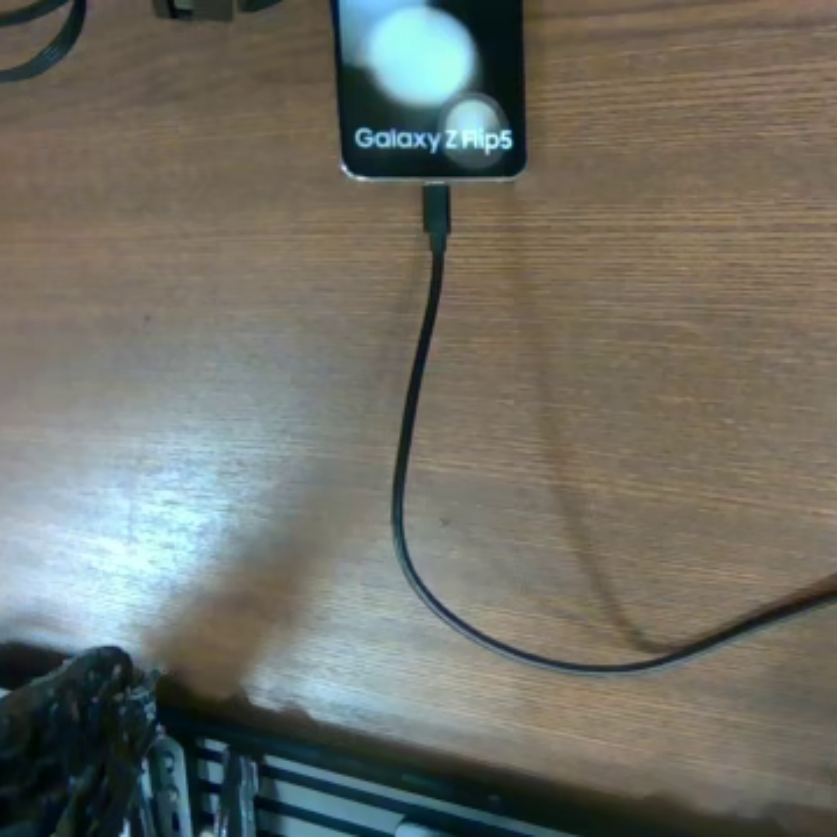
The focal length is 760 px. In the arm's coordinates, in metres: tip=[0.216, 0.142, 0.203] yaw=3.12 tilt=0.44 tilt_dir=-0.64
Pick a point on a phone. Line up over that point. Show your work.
Phone: at (428, 49)
Going straight down, the gripper lands at: (707, 416)
Error right in the image ≈ -0.108 m
Error up in the image ≈ 0.138 m
Image right, in the arm's axes = (cos(yaw), sin(yaw)) = (cos(3.12), sin(3.12)) = (-1.000, 0.022)
Image up, in the arm's axes = (-sin(yaw), cos(yaw)) = (-0.022, -1.000)
Move = error right · image right + error up · image up = -0.108 · (-1.000, 0.022) + 0.138 · (-0.022, -1.000) = (0.105, -0.140) m
Target = tip + move = (0.216, 0.142) + (0.105, -0.140) = (0.321, 0.002) m
Distance to move = √(0.105² + (-0.140)²) = 0.175 m
Lined up already (within 0.02 m)? 0.175 ≥ 0.02, so no
